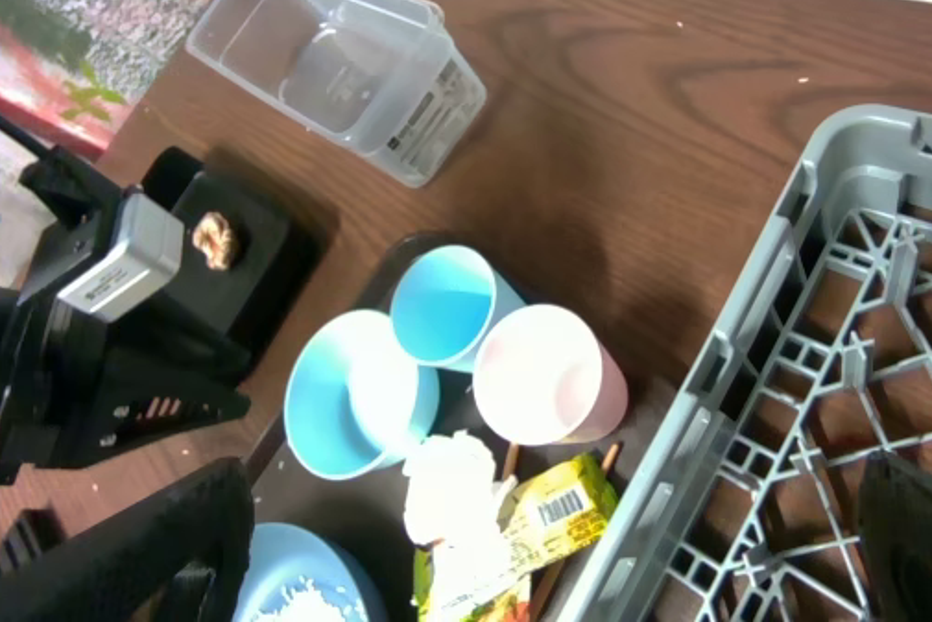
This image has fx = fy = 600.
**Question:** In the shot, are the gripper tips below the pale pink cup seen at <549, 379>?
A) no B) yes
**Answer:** B) yes

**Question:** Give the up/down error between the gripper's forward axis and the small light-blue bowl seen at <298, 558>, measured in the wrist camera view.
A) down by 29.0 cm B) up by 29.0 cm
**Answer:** A) down by 29.0 cm

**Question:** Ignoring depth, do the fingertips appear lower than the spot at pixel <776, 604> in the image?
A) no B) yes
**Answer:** A) no

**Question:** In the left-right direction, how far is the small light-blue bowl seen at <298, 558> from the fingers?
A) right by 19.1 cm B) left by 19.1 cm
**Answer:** B) left by 19.1 cm

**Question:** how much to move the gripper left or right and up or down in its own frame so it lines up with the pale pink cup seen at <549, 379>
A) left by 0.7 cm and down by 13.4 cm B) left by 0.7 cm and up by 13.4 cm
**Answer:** A) left by 0.7 cm and down by 13.4 cm

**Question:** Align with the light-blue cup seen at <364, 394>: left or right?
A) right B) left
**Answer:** B) left

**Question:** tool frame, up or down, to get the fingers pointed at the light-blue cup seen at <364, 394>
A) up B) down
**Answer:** B) down

